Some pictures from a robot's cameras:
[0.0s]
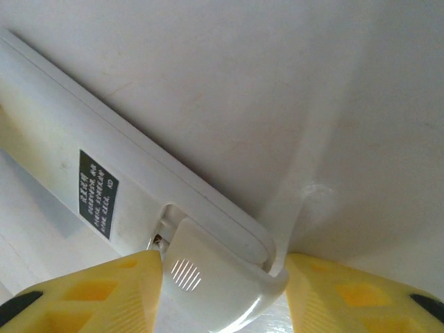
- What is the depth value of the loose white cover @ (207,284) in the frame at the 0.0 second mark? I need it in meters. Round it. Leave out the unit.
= 0.08
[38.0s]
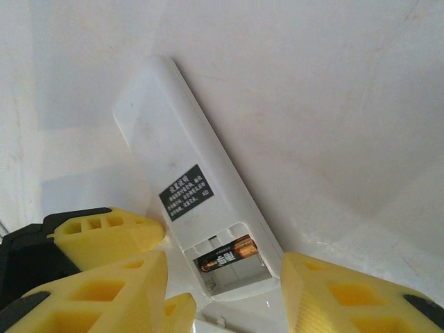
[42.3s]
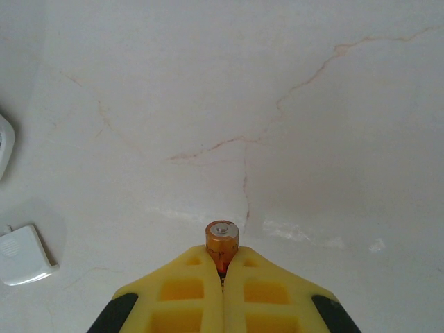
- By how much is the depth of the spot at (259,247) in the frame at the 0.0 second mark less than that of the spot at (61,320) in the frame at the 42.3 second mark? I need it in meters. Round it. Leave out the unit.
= 0.11
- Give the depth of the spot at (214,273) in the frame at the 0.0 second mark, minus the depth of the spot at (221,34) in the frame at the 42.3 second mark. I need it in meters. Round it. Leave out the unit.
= -0.03
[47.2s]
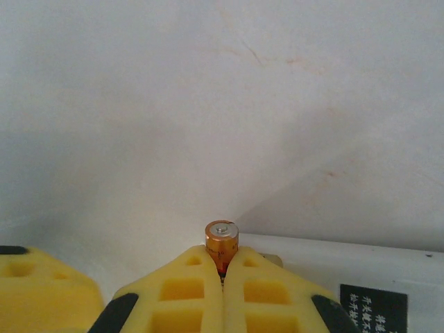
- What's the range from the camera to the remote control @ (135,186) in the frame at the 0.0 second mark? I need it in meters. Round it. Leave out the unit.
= 0.08
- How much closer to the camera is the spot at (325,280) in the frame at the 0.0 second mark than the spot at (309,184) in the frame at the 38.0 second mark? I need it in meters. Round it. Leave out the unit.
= 0.05
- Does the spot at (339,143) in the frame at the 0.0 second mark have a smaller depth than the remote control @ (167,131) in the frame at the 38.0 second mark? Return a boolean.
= true
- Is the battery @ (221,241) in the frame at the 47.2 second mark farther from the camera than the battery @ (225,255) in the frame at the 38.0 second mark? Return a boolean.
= false
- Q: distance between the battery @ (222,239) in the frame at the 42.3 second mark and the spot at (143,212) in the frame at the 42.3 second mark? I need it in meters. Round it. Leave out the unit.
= 0.07
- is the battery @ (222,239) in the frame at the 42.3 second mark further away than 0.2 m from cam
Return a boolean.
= false
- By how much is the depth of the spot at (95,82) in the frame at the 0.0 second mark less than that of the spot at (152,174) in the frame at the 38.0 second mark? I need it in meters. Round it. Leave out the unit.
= 0.06
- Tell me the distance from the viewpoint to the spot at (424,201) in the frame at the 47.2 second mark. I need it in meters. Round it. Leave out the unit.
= 0.09
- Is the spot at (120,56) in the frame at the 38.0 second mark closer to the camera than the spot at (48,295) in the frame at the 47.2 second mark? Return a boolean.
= false
